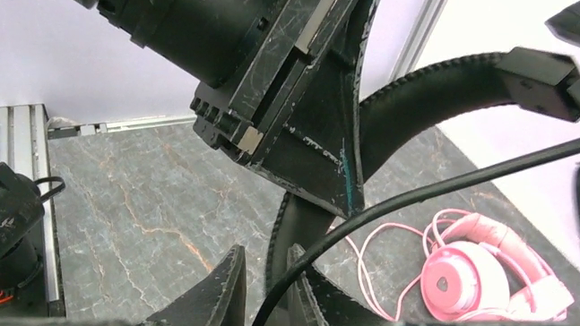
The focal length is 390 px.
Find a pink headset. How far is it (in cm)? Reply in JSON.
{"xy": [463, 278], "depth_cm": 43.4}
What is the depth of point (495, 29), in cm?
66.6
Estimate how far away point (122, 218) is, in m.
0.509
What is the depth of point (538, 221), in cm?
64.9
